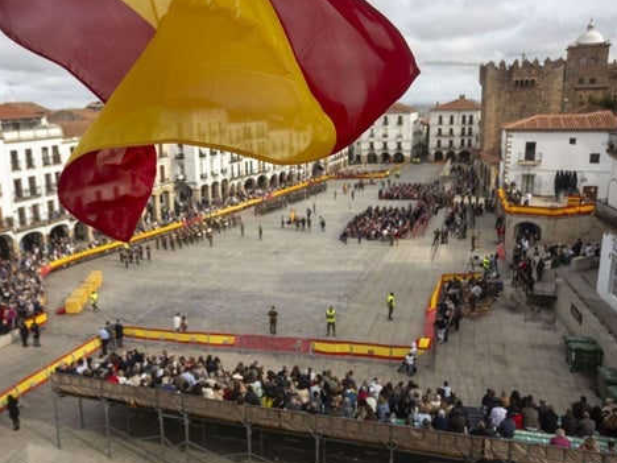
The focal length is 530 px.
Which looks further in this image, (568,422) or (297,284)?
(297,284)

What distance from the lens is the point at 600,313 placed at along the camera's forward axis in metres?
19.8

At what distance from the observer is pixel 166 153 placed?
50.6 meters

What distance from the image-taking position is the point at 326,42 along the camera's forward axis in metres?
4.88

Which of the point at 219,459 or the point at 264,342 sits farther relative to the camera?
the point at 264,342

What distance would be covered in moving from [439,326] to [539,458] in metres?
8.62

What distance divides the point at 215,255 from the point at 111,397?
20952mm

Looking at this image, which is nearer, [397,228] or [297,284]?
[297,284]

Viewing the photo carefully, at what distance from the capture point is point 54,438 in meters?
12.8

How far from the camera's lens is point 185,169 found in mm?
54635

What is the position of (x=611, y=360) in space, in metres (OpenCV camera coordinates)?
(8.36, 3.60, 16.36)

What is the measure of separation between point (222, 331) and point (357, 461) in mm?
9455

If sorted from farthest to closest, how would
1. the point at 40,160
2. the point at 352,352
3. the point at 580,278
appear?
1. the point at 40,160
2. the point at 580,278
3. the point at 352,352

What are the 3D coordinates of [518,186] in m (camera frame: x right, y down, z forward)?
(14.38, -3.19, 39.09)

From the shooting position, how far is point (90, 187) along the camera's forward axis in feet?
17.9

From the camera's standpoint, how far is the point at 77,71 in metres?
4.80

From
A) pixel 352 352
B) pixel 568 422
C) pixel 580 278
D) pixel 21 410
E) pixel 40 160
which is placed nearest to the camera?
pixel 568 422

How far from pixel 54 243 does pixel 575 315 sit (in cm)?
3296

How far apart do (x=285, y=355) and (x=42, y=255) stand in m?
22.3

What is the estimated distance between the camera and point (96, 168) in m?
5.49

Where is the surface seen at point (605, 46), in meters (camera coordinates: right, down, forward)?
(34.84, -22.09, 67.48)

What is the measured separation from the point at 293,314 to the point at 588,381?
10478 millimetres

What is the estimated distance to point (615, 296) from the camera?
2080 cm
